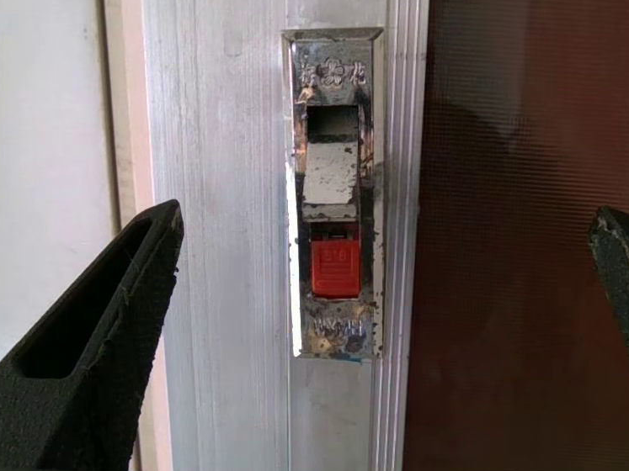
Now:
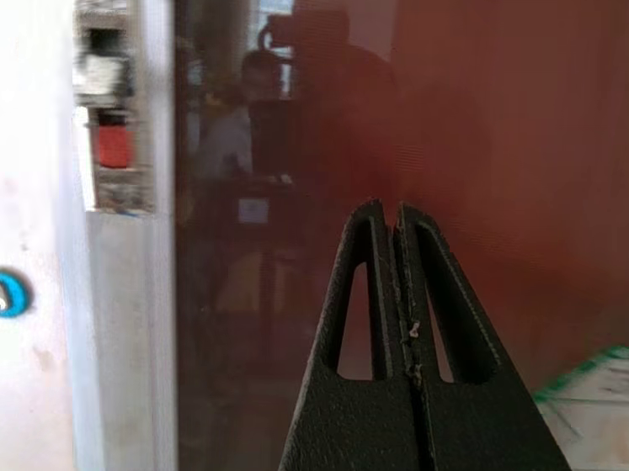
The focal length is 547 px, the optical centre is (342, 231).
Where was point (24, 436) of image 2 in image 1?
out of view
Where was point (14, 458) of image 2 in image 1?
out of view
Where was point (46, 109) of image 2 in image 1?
[109, 201]
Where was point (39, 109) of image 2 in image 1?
[100, 201]
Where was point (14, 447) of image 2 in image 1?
out of view
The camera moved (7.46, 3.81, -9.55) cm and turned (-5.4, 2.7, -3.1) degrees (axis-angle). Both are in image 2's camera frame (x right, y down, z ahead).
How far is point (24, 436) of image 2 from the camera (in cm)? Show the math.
Match in image 1: out of view, so can't triangulate
Depth ≈ 57.8 cm
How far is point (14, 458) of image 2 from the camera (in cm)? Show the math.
Match in image 1: out of view, so can't triangulate
Depth ≈ 58.8 cm
